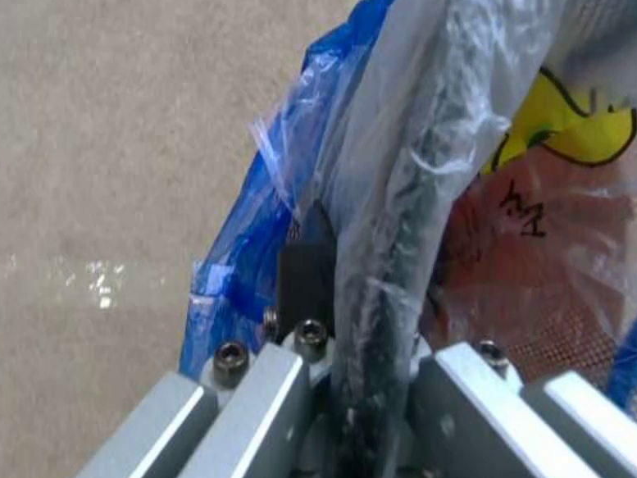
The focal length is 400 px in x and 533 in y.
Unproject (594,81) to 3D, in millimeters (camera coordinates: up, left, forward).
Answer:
(48, -112, 169)

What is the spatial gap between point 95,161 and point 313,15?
39.9cm

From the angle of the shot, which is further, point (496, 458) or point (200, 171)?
point (200, 171)

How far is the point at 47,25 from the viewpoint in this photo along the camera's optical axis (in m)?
0.515

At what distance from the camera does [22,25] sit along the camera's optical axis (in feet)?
1.648

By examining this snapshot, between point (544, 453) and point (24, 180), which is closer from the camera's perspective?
point (544, 453)

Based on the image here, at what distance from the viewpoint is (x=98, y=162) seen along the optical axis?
47.8cm

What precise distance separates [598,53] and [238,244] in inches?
5.83

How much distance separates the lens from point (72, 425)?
0.384 meters

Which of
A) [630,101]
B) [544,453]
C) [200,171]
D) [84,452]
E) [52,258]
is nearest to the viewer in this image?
[544,453]

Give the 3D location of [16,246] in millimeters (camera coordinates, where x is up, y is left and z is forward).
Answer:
(-6, 334, 418)

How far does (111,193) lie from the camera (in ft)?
1.547

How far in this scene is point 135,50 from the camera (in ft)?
1.793

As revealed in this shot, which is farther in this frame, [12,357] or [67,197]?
[67,197]

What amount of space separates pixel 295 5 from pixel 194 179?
31.4 centimetres

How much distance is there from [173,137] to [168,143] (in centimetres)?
1.0

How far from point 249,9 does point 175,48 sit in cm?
13.8

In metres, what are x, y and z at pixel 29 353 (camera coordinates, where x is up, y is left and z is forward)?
(-0.089, 0.298, 0.390)

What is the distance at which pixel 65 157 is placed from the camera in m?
0.466

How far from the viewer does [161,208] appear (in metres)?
0.486

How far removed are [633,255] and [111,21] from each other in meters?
0.616

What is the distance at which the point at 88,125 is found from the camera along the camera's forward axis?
489 mm

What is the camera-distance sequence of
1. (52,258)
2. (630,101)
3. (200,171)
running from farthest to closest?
1. (200,171)
2. (52,258)
3. (630,101)
